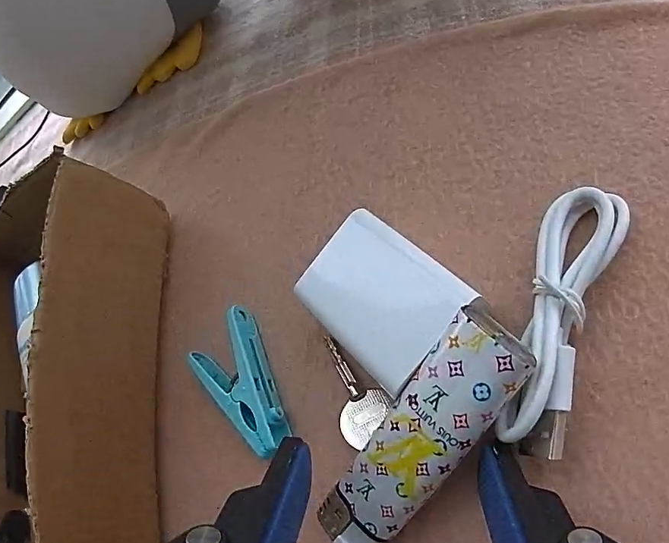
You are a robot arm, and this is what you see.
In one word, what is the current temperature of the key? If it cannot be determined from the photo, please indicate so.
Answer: Unknown
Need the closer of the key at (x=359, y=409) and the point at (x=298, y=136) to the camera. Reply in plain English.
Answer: The key at (x=359, y=409) is in front.
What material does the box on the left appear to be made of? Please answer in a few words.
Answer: Brown corrugated cardboard.
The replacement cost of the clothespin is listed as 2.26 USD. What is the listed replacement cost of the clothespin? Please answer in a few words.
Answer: 2.26 USD.
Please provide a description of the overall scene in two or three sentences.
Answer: Several small items, including a teal clothespin, a key, a white block-shaped charger, a patterned lighter and a bundled white cable, lie on a pinkish-brown fabric surface. A brown box stands at the left, and part of a grey and white object with yellow feet is visible at the upper left. The dark and blue fingers of a gripper appear at the bottom edge.
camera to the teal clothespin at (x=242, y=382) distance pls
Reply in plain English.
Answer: The depth is 15.4 cm.
